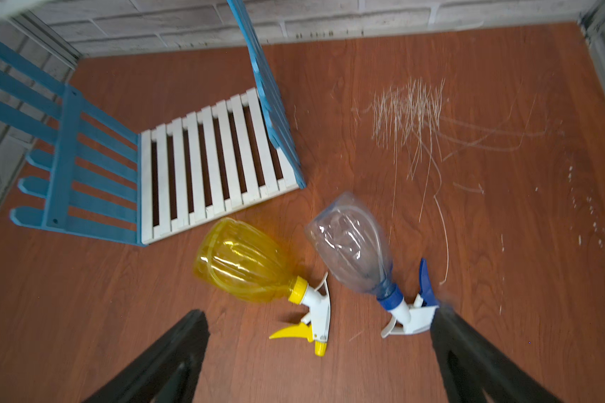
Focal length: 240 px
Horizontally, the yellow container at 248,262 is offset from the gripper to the left.
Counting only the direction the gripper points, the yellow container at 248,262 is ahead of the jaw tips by 16.9 cm.
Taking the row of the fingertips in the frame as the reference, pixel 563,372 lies below it.
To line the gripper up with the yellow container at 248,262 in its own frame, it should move 9.5 cm left and 12.8 cm down.
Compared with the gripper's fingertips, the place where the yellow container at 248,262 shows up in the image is higher.
